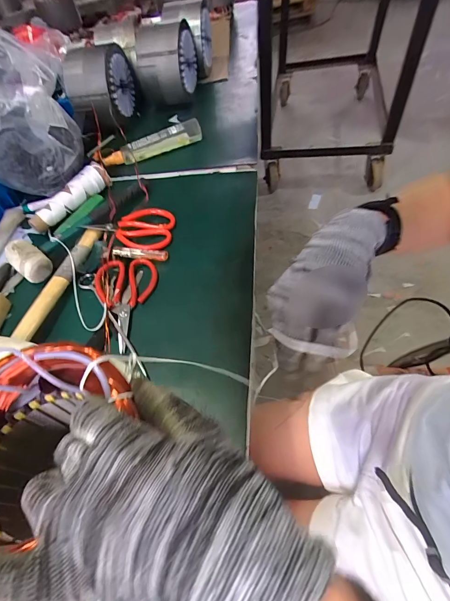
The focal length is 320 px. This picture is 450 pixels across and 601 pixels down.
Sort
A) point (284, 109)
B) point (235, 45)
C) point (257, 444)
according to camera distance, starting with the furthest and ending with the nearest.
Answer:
point (284, 109)
point (235, 45)
point (257, 444)

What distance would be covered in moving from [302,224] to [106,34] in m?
1.045

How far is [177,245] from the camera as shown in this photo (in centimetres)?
53.1

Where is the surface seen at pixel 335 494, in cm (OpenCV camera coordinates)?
(16.4, 29.4, 48.0)

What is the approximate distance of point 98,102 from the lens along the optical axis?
68.6 cm

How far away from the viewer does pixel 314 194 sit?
1.674 m

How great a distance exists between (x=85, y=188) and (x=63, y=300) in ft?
0.814

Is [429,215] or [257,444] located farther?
[257,444]

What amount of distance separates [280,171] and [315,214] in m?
0.287

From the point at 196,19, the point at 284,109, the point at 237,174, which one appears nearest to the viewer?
the point at 237,174

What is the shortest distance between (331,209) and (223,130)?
1.014 metres

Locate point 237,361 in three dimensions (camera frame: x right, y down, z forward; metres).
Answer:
(0.014, 0.076, 0.389)

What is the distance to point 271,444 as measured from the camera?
538 mm

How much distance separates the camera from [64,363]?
0.185m

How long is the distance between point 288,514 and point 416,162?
2.130 meters

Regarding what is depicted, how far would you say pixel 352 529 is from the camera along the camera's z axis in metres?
0.403

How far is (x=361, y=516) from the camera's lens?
0.415 m

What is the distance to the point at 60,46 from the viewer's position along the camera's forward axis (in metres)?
0.752

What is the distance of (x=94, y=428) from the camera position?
14.2cm

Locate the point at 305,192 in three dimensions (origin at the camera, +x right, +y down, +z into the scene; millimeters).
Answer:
(399, -538, 1693)

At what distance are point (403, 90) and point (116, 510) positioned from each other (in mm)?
1737

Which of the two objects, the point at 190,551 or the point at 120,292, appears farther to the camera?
the point at 120,292

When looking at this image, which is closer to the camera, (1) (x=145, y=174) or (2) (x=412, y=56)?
(1) (x=145, y=174)
